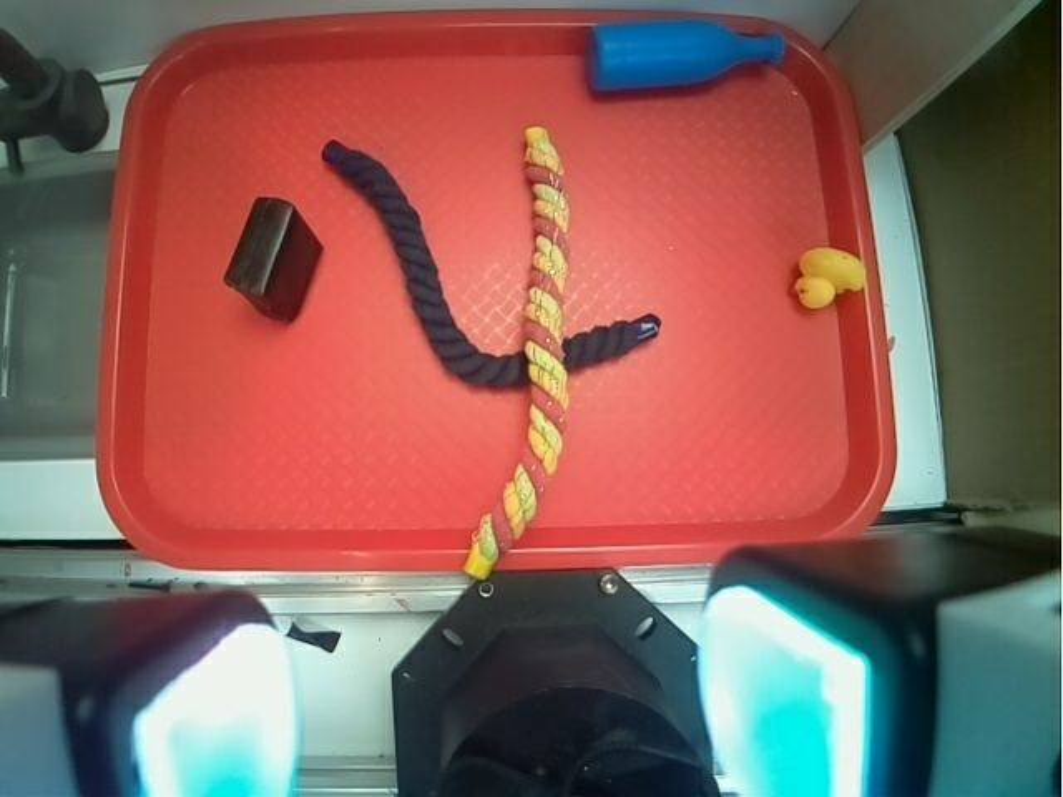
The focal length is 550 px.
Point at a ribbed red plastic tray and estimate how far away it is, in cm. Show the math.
Position in the image: (334, 484)
Edges: (107, 297), (879, 283)
Span in the image = √((879 − 107)² + (297 − 283)²) = 772 px
Actual span ≈ 41.2 cm
Distance from the camera = focal length × actual span ÷ span in the image = 550 × 41.2 ÷ 772 = 29.4 cm
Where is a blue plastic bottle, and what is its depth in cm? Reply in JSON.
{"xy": [673, 57], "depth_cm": 28.8}
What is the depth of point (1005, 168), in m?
0.250
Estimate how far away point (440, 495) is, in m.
0.281
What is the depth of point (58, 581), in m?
0.273
